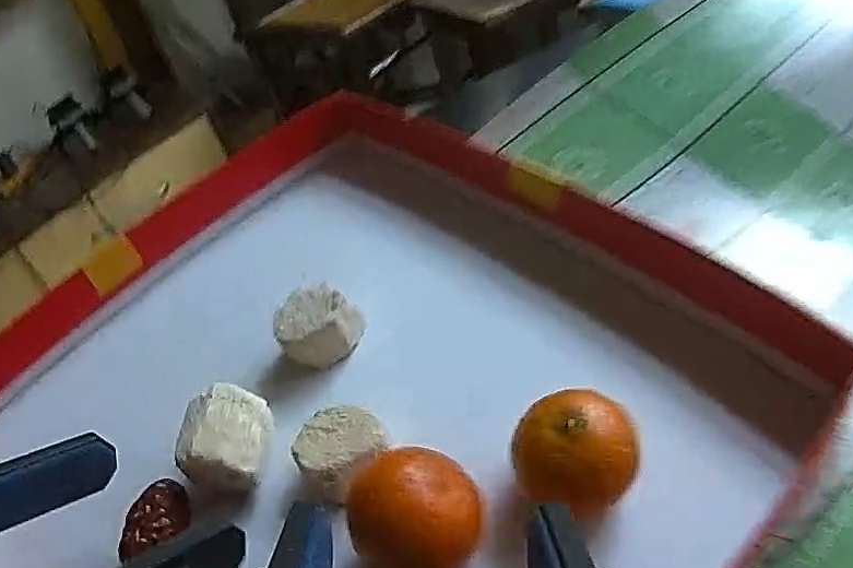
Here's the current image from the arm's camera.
In which direction, rightward or leftward from the camera, would a sideways sweep of the orange at (415, 511) bring it into contact with the wrinkled red date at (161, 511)? Leftward
Splitting the image with a vertical line between the wrinkled red date and the orange at (415, 511), is the orange at (415, 511) in the right or left part? Right
